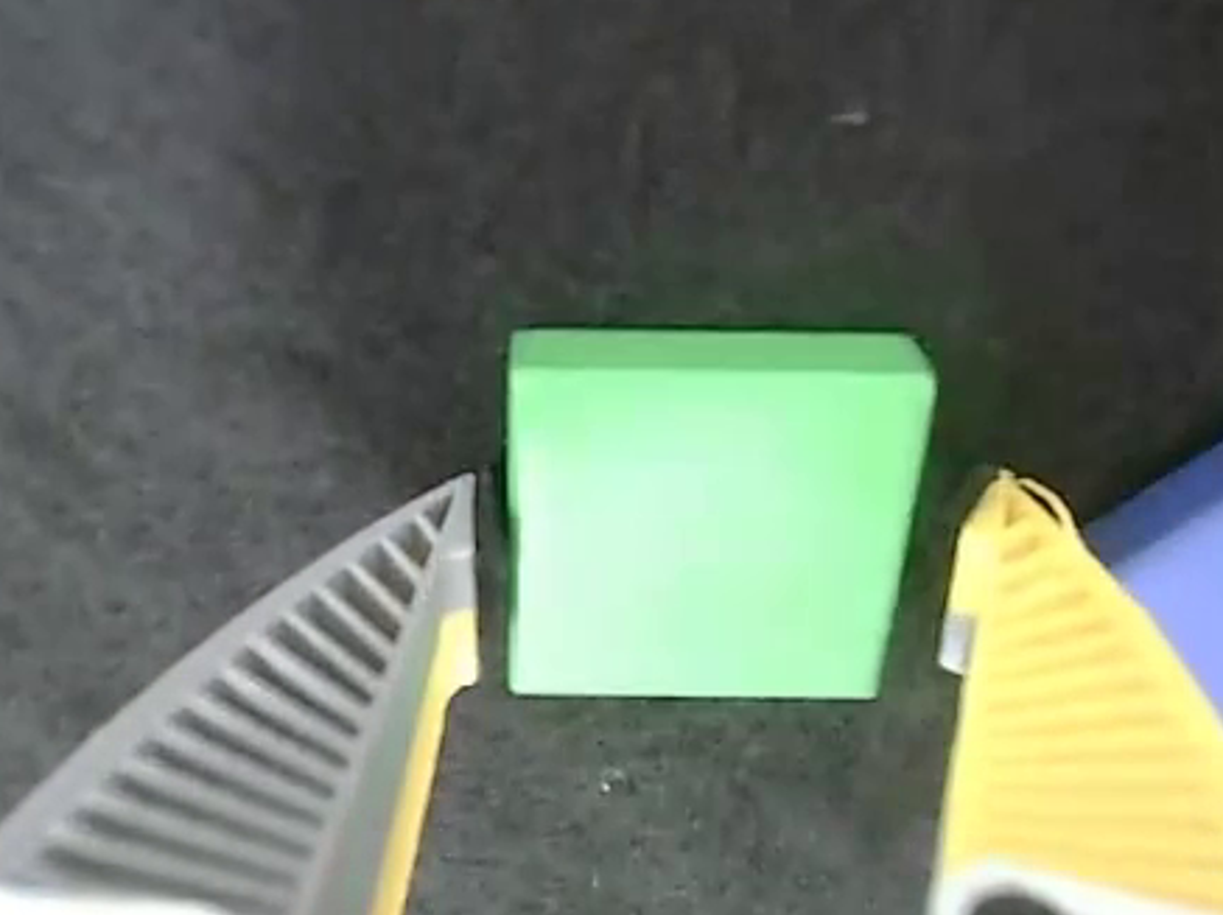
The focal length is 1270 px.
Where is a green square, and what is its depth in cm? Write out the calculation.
Pixel: (712, 479)
Opposite edges: (512, 511), (909, 516)
Apparent size = sqrt((909 - 512)**2 + (516 - 511)**2) = 397 px
Real size ~ 3.8 cm
Distance from the camera = focal length * real size / apparent size = 1270 * 3.8 / 397 = 12.2 cm
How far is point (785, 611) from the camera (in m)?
0.125
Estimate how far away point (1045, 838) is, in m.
0.083
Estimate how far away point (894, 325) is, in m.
0.120
